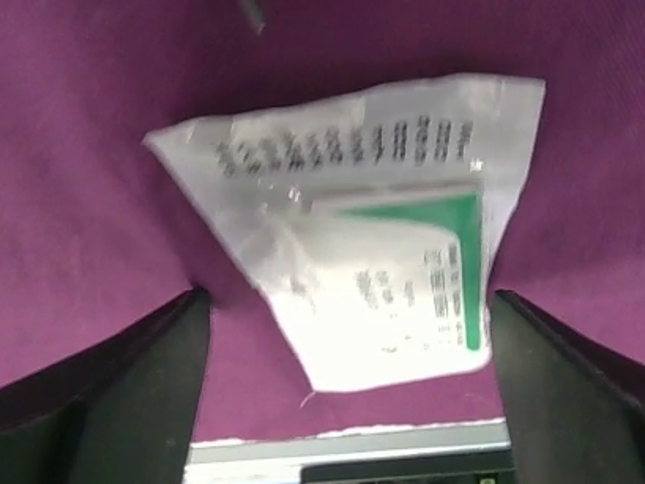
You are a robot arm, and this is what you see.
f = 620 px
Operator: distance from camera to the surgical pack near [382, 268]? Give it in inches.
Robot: 5.6 inches
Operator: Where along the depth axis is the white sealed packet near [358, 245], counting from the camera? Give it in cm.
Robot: 13.3 centimeters
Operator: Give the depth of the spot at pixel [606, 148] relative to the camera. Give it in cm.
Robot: 10.7 centimeters
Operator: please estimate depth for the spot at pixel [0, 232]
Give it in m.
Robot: 0.131 meters
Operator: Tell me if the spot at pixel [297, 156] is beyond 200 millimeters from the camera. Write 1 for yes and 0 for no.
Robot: 0
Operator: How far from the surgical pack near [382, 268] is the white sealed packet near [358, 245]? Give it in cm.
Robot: 1.2 centimeters
